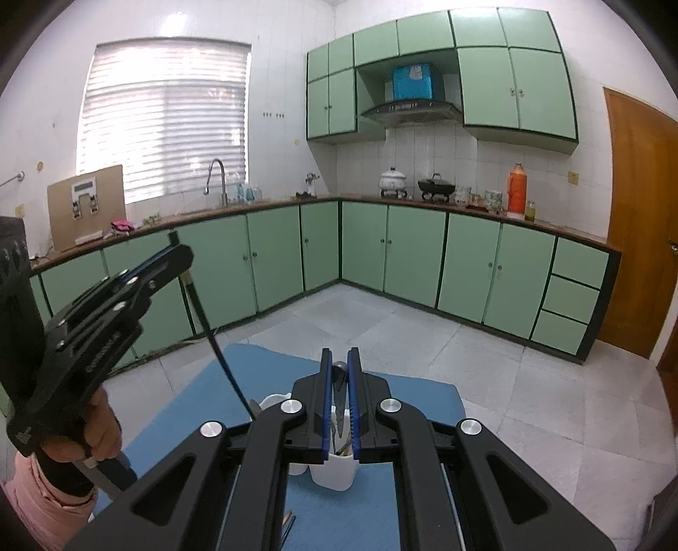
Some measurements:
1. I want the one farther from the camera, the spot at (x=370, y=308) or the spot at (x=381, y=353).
spot at (x=370, y=308)
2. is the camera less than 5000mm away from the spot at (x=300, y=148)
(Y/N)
Y
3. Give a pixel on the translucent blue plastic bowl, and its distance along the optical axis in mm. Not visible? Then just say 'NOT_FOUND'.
NOT_FOUND
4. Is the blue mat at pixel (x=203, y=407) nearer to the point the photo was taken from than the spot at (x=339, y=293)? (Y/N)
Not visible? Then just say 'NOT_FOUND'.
Y
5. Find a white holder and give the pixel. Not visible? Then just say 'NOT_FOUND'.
(x=336, y=468)
